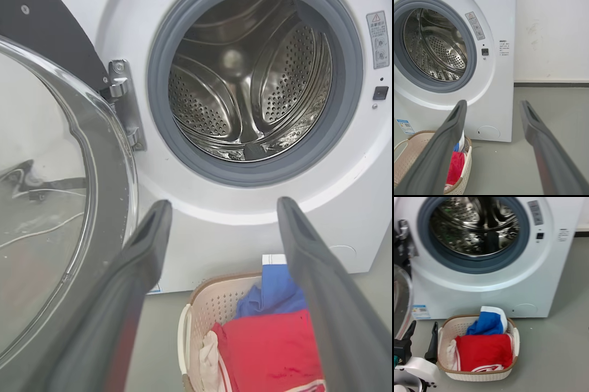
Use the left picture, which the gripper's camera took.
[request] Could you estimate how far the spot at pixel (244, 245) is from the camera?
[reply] About 57.6 cm.
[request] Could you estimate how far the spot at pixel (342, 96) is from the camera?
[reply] About 40.7 cm.
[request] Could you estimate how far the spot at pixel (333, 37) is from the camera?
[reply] About 36.1 cm.
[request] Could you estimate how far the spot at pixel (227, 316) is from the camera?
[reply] About 58.4 cm.
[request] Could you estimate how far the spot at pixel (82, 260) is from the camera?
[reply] About 35.1 cm.
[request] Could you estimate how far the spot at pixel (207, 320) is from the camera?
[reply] About 56.5 cm.
